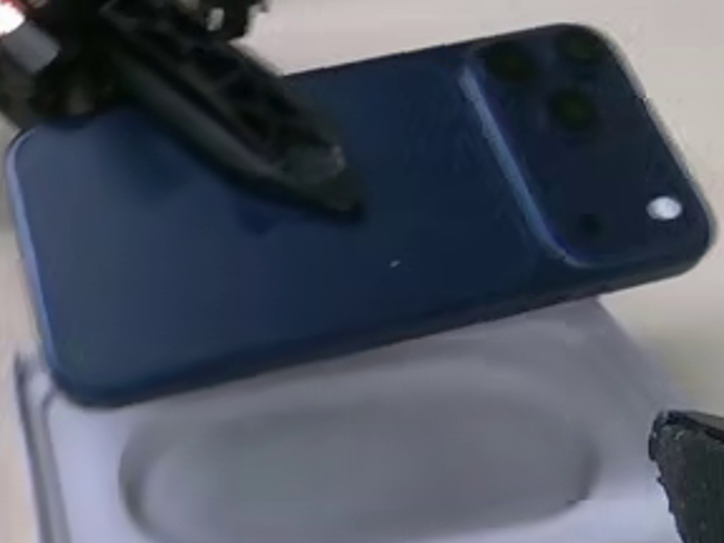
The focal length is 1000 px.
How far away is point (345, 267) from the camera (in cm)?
22.0

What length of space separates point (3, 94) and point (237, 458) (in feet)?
0.355

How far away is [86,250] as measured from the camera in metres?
0.215

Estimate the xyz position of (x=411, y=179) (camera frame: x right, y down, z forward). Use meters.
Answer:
(0.011, -0.020, 0.233)

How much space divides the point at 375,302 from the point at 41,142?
87 millimetres

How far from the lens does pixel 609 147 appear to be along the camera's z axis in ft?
0.812

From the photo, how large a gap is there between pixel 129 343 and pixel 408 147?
8.0 cm

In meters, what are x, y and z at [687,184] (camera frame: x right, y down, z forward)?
(0.075, -0.020, 0.247)

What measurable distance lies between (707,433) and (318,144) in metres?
0.143

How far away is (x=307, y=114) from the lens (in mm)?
230

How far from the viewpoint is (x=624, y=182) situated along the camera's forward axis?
24.2 centimetres

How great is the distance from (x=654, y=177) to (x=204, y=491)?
0.426 ft

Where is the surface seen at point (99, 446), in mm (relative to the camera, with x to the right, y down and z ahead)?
(-67, 44, 245)

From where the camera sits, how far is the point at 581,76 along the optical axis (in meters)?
0.259

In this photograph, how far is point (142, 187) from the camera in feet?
0.736

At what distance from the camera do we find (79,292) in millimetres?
210

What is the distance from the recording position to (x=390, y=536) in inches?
9.22

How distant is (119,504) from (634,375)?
0.148m
